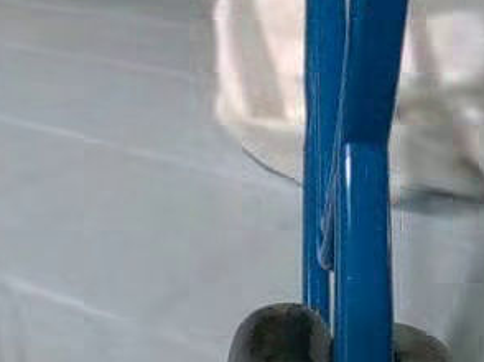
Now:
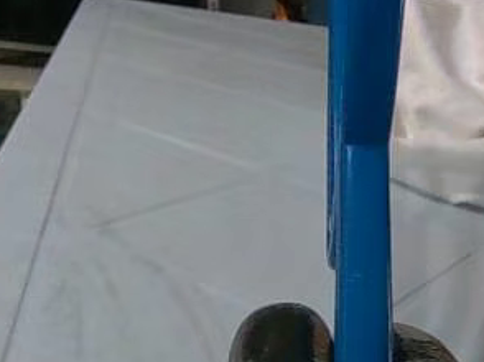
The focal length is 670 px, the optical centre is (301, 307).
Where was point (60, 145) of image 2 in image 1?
out of view
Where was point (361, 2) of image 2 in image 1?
on the gripper
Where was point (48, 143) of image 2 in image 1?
out of view
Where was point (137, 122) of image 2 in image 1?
out of view
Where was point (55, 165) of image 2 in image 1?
out of view
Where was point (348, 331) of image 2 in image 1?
on the gripper
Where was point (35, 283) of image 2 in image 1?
out of view
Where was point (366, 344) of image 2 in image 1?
on the gripper
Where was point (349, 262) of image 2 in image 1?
on the gripper
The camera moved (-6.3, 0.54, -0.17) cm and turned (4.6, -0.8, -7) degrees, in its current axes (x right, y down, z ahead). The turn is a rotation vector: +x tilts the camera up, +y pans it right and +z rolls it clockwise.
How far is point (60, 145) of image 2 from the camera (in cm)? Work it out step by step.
Same point in image 1: out of view, so can't triangulate
Depth by eye ≈ 33.2 cm
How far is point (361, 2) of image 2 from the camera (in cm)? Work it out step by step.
Same point in image 1: it moves with the camera, so can't triangulate
Depth by eye ≈ 7.8 cm
